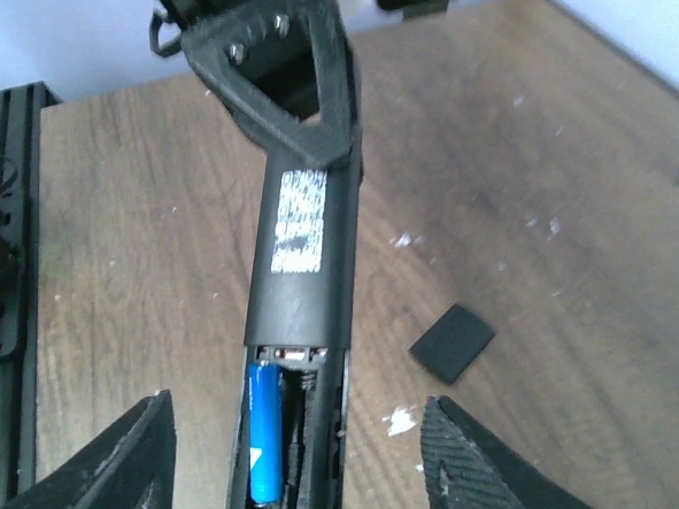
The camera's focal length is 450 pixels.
Prompt: Which way should the end effector shift to line up with the blue cylindrical battery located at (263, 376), left or right?
Response: left

